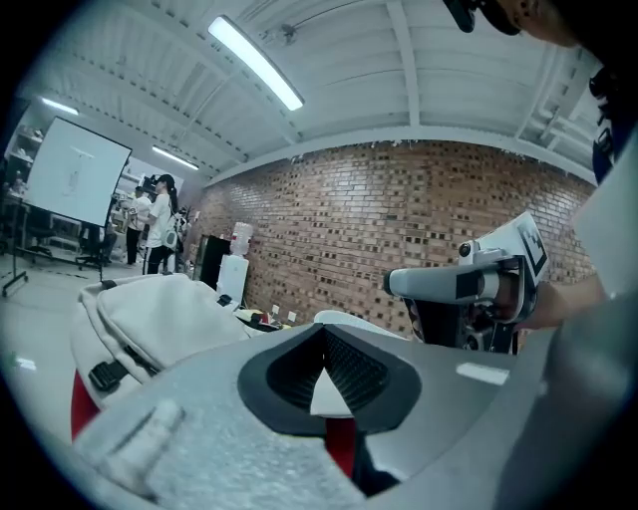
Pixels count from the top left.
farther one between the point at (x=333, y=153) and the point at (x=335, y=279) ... the point at (x=333, y=153)
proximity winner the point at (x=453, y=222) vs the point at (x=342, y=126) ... the point at (x=453, y=222)
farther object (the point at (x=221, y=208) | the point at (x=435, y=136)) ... the point at (x=221, y=208)
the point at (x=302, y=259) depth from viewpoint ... 163 centimeters
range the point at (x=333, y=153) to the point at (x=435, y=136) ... 120 centimeters
